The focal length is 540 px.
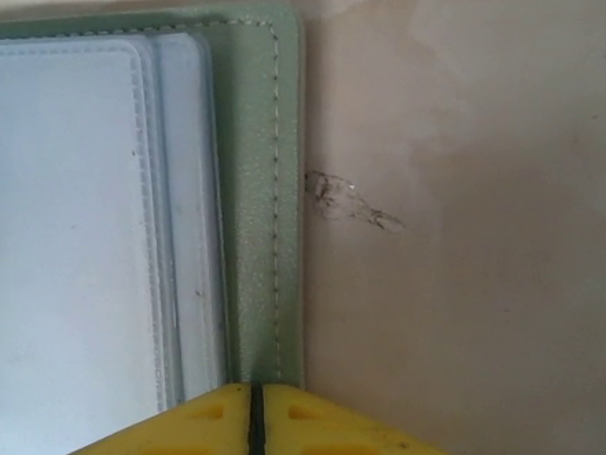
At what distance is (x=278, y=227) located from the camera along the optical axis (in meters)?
0.09

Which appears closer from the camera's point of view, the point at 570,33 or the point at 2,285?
the point at 570,33

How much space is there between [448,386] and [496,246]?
0.02 meters

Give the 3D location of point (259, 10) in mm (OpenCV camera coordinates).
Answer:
(-7, -32, 79)

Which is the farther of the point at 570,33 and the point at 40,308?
the point at 40,308

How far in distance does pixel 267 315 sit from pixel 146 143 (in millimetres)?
33

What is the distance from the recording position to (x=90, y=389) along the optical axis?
0.09 meters

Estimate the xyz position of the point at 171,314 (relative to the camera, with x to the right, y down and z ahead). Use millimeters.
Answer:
(-21, 14, 86)

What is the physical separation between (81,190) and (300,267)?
37 mm

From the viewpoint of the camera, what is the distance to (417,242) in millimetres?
83

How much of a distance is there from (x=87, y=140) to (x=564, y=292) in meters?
0.07

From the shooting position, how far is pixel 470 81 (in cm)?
7.6

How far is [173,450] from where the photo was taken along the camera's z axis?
0.07m

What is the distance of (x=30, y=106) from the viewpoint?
0.08 m

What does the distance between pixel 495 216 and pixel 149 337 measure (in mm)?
57

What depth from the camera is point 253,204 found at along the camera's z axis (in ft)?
0.28

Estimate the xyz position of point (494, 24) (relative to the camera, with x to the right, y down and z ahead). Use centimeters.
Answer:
(2.5, -2.7, 7.3)

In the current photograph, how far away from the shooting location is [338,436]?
7.3 centimetres

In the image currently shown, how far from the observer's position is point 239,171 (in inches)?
3.27
